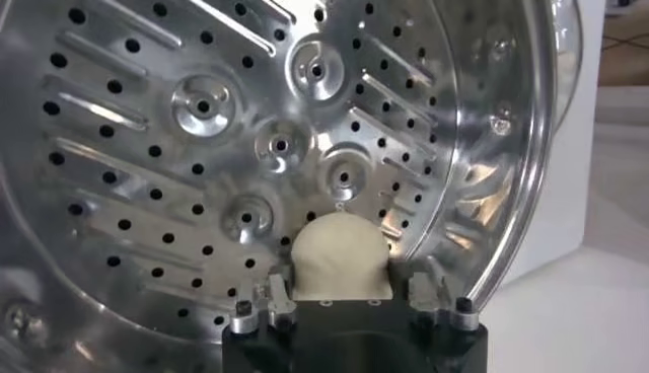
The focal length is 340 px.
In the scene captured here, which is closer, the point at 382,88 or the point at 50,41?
the point at 50,41

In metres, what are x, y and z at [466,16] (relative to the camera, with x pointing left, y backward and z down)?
(-0.090, -0.214, -0.114)

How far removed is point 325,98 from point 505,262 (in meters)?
0.160

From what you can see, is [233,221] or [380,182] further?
[380,182]

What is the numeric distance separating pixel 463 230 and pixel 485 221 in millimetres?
21

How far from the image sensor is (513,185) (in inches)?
8.48

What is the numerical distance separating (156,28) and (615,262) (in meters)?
0.753

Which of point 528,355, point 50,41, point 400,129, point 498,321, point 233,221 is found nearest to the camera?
point 50,41

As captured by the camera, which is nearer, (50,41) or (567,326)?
(50,41)

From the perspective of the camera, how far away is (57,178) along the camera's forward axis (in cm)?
17.1

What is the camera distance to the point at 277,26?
194 mm

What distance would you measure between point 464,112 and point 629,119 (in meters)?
1.182

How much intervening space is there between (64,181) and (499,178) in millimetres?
260

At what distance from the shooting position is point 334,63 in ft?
0.699

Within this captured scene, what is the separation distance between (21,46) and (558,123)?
1.997ft

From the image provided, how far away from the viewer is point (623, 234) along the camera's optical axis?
0.642 meters

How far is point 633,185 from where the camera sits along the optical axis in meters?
0.788

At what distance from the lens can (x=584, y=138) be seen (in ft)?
1.792

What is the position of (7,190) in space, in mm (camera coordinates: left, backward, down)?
(157, -163, -1)

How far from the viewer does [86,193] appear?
17.8cm

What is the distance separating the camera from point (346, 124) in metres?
0.227

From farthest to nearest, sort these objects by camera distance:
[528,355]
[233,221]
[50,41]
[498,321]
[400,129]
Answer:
[498,321] → [528,355] → [400,129] → [233,221] → [50,41]

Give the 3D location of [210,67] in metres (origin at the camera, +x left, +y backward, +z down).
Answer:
(0.065, -0.186, -0.070)
